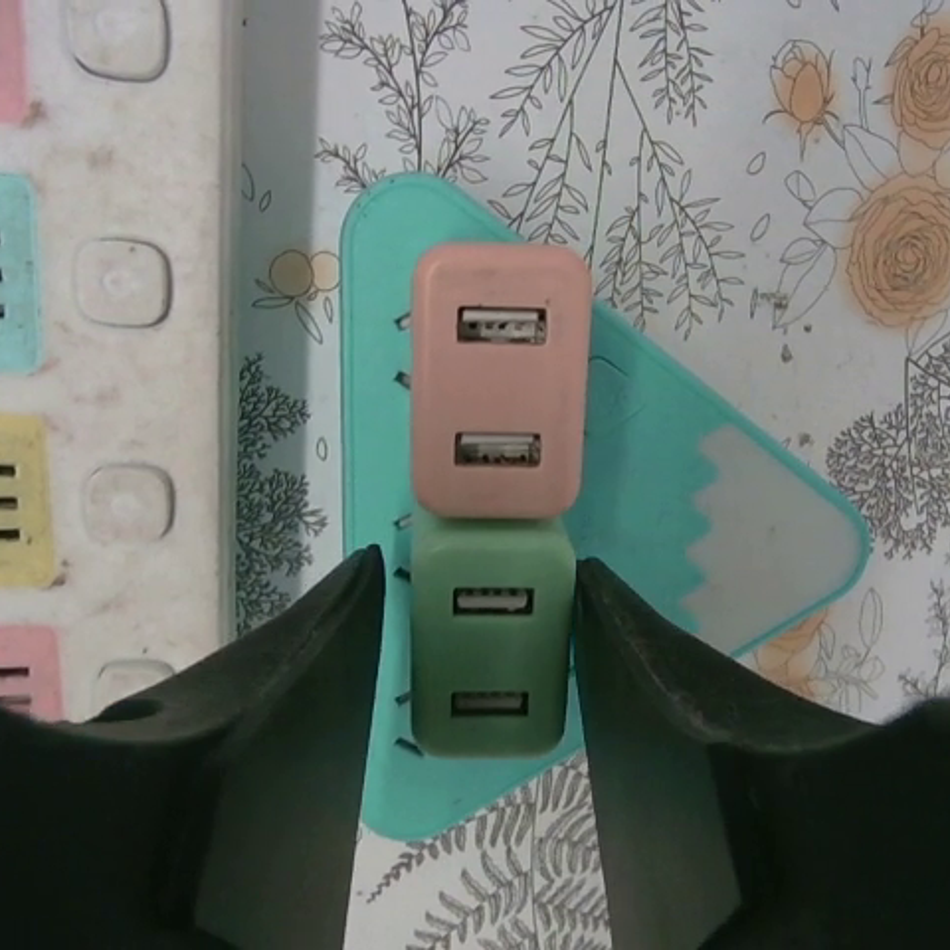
To slide the white power strip seen at (82, 549) away from the plug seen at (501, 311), which way do I push it, right or left, from the camera's view? left
Would it be false to say the plug is to the right of the teal socket strip seen at (729, 535) from the camera's view? yes
If this were one lens of a stereo pair, which would show the smaller disparity between left and right images: the teal socket strip seen at (729, 535) or the plug? the teal socket strip
Which of the white power strip seen at (82, 549) or the teal socket strip seen at (729, 535) could be slid left, as the camera sees it, without getting any closer to the other? the white power strip
A laser rangefinder at the camera fires one pulse that strikes both the teal socket strip seen at (729, 535) and the plug. Does the reflection off the teal socket strip seen at (729, 535) come back earlier? no
